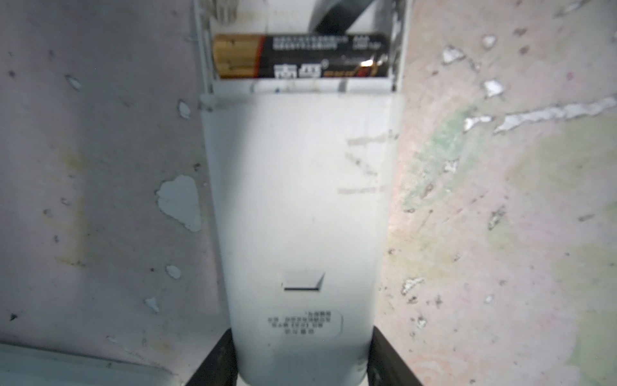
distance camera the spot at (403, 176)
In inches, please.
about 2.9 inches
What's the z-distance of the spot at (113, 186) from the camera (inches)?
about 3.2 inches
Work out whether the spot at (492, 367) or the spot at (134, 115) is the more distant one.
the spot at (492, 367)
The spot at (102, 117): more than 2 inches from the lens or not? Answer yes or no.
yes
